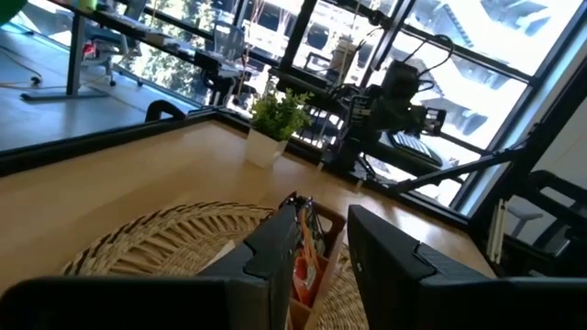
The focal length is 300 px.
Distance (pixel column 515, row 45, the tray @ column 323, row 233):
337.4 centimeters
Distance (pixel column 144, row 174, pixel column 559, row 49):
361.1 centimeters
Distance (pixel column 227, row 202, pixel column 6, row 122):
300.4 centimeters
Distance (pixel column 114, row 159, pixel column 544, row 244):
95.8 centimeters
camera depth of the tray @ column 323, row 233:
36.5 centimeters
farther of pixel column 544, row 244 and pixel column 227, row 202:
pixel column 544, row 244
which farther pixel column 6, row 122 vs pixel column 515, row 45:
pixel column 515, row 45
